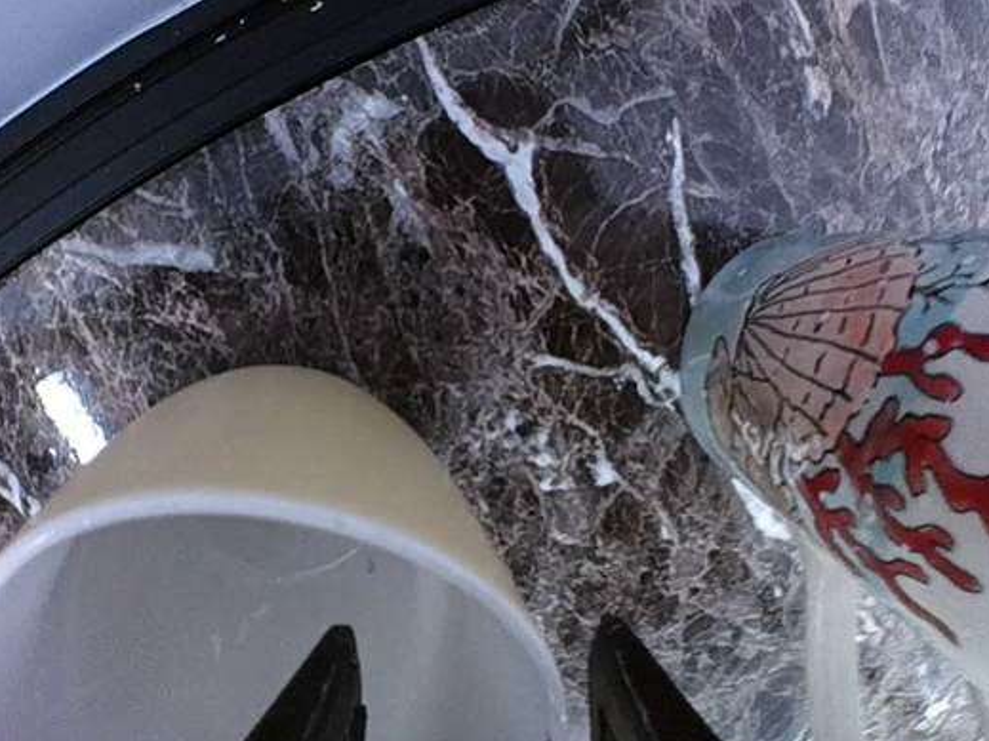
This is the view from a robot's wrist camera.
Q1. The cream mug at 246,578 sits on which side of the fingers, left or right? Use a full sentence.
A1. From the hand's current position, the cream mug at 246,578 is to the left.

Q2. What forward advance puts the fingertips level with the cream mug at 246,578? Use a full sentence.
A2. To be level with the cream mug at 246,578, the gripper must still advance 2 in.

